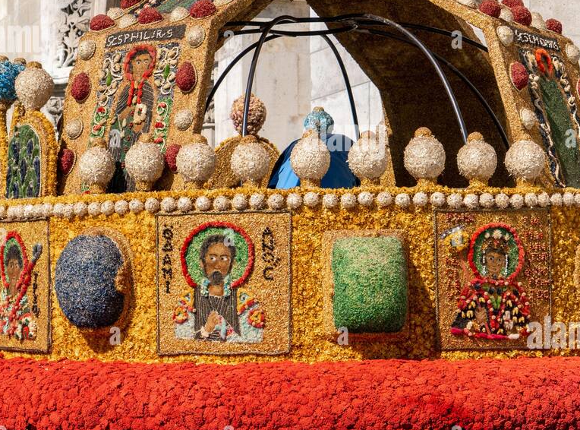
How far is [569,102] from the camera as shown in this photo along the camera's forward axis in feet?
31.0

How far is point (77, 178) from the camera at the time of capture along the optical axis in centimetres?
883

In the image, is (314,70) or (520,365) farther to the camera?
(314,70)

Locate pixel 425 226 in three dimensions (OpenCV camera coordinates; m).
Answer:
(0.81, 0.07, 8.11)

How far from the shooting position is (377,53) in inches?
431

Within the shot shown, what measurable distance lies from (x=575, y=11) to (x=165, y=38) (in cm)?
604

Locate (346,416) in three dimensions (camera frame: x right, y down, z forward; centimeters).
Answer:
(31, 111, 751)

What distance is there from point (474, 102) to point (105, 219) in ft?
11.8

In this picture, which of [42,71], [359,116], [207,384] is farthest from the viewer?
[359,116]

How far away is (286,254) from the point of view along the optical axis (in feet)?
26.3

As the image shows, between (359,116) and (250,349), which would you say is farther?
(359,116)

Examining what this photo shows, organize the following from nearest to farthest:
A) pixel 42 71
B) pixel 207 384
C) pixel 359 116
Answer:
1. pixel 207 384
2. pixel 42 71
3. pixel 359 116

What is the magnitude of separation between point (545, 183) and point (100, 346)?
2.95 metres

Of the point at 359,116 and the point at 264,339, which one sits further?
the point at 359,116

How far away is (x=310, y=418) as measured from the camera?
7.51 m

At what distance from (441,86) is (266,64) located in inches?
132

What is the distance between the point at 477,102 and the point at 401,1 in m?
1.06

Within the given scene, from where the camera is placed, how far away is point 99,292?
8.15 metres

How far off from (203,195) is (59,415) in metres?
1.51

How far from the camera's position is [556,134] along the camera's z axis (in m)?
9.10

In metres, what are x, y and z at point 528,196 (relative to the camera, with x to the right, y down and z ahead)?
(1.47, -0.11, 8.28)

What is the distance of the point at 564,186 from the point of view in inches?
346

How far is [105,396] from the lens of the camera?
7753mm
